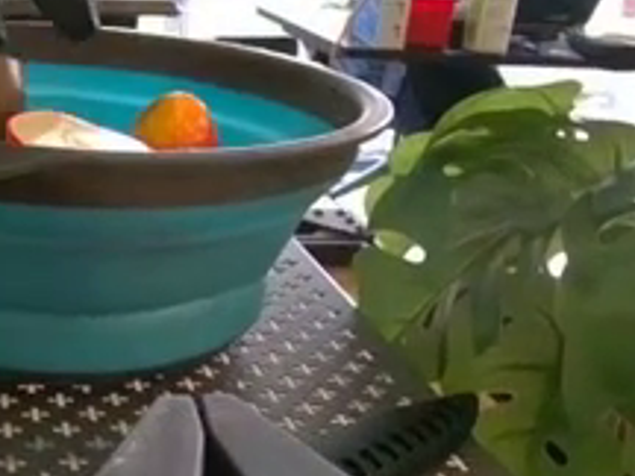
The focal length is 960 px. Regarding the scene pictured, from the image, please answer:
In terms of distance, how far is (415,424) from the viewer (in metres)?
0.271

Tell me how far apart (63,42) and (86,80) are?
0.061 feet

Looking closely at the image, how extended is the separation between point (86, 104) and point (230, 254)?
0.488 feet

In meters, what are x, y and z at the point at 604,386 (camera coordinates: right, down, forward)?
(0.076, 0.041, 0.280)

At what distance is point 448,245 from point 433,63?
2.236m

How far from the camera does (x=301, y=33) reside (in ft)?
9.302

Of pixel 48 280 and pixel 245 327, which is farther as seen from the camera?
pixel 245 327

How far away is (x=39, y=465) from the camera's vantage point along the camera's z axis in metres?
0.231

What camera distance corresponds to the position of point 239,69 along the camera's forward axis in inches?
14.72

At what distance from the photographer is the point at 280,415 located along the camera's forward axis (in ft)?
0.904

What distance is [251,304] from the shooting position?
0.293 meters

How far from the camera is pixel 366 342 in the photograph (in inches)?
13.13

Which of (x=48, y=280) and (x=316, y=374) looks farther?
(x=316, y=374)

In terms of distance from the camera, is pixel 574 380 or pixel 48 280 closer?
pixel 48 280

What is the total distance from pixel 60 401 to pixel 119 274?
50 millimetres

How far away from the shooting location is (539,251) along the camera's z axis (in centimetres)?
30.7

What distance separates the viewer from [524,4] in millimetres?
2798

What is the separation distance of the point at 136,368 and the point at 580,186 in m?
0.147

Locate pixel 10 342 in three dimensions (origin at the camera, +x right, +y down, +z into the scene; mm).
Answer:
(-83, 28, 248)

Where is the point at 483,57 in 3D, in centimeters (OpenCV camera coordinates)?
(39.1, -44.4, 249.2)

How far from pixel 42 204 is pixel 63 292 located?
37mm
